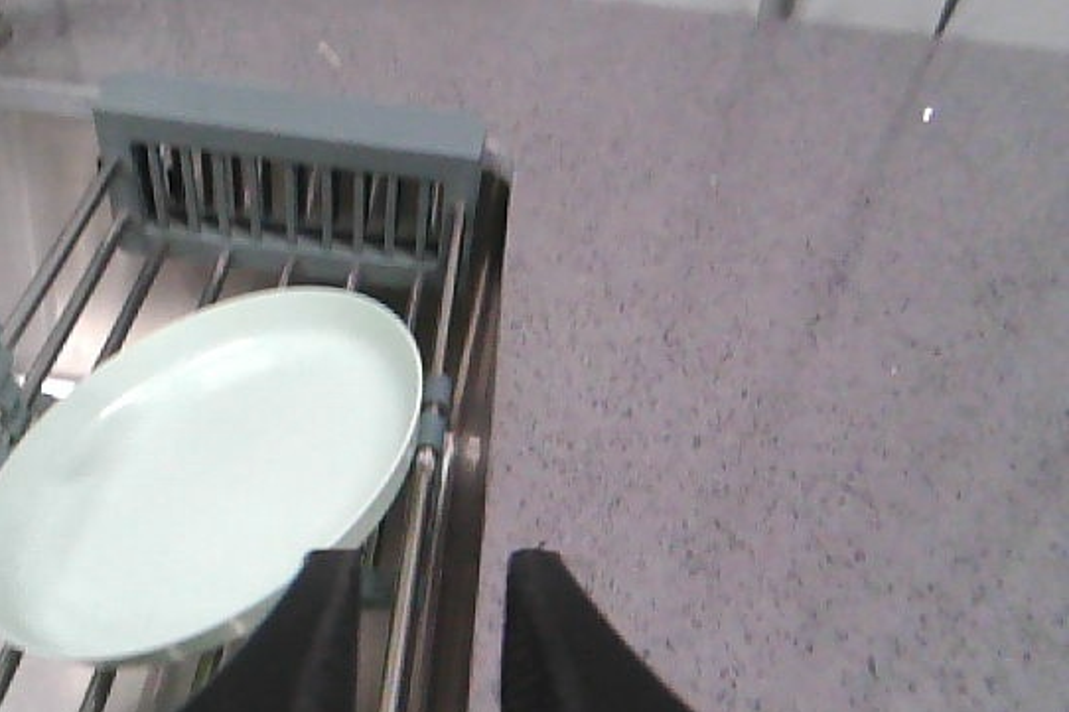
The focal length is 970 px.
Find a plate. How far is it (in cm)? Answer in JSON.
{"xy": [243, 442], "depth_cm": 39.5}
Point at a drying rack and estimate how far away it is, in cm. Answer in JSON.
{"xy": [286, 186], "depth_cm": 47.7}
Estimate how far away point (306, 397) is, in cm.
40.4
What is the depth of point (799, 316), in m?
0.41
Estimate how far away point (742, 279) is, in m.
0.42
